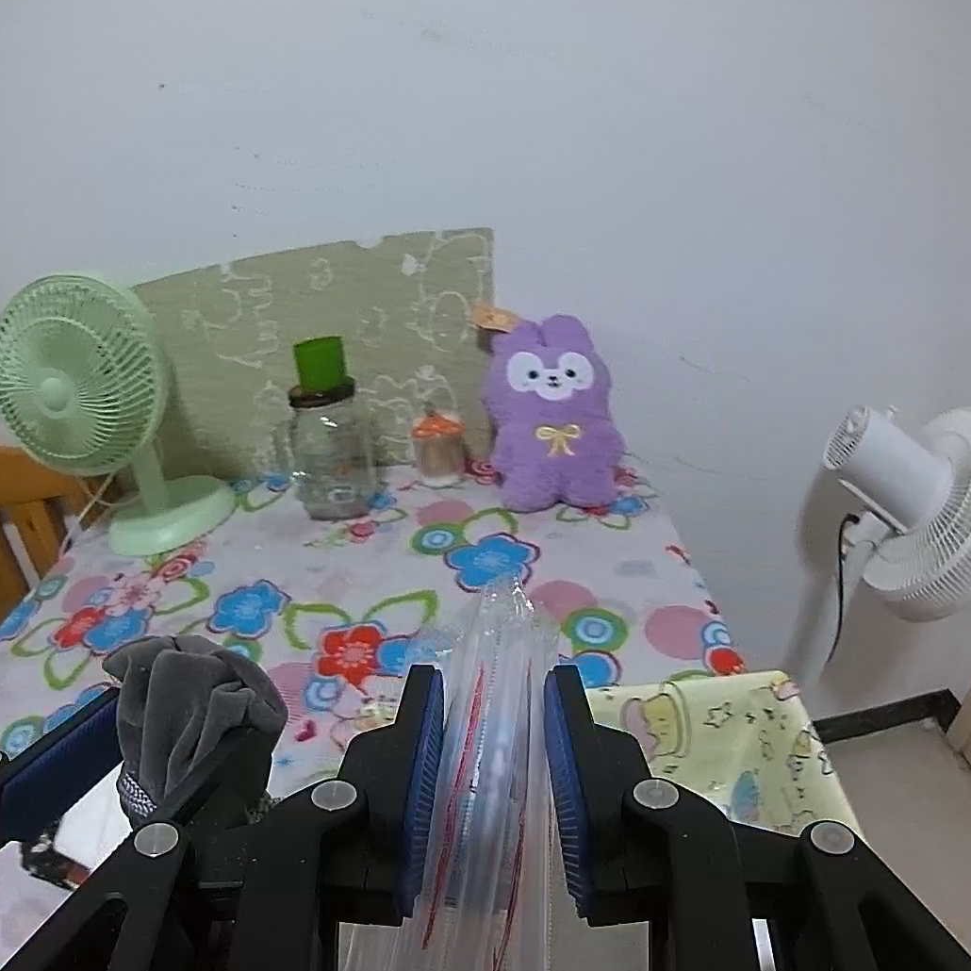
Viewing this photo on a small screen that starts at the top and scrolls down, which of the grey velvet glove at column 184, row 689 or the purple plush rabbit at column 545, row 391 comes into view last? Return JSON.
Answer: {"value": "the grey velvet glove"}
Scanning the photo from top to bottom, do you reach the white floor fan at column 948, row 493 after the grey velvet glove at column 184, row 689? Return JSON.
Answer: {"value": "no"}
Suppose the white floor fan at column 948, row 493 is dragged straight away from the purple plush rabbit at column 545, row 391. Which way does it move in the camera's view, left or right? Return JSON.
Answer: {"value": "right"}
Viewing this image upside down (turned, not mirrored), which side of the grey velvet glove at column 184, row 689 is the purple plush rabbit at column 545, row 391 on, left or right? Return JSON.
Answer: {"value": "left"}
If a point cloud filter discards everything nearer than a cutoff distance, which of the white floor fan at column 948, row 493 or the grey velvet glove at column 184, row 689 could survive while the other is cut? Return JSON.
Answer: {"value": "the white floor fan"}
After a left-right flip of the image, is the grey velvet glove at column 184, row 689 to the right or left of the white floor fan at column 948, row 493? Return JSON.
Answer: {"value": "right"}
